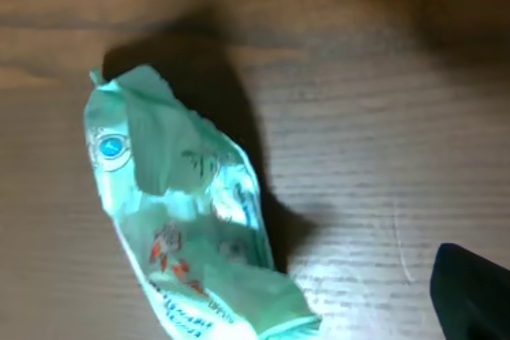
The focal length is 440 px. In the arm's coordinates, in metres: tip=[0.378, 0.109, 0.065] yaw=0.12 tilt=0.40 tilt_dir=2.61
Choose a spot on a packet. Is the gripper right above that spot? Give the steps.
Packet: pixel (188, 232)
Where the gripper would land: (256, 200)
Error right in the image ≈ -0.019 m
Error up in the image ≈ -0.008 m
Image right, in the arm's axes = (cos(yaw), sin(yaw)) = (cos(0.12), sin(0.12)) = (0.993, 0.120)
Image up, in the arm's axes = (-sin(yaw), cos(yaw)) = (-0.120, 0.993)
Move = error right × image right + error up × image up = -0.019 × (0.993, 0.120) + (-0.008) × (-0.120, 0.993) = (-0.018, -0.010) m
Target = tip + move = (0.378, 0.109) + (-0.018, -0.010) = (0.360, 0.099) m
Length of the move = √((-0.018)² + (-0.010)²) = 0.021 m
Lined up (within 0.02 m)? 0.021 ≥ 0.02, so no
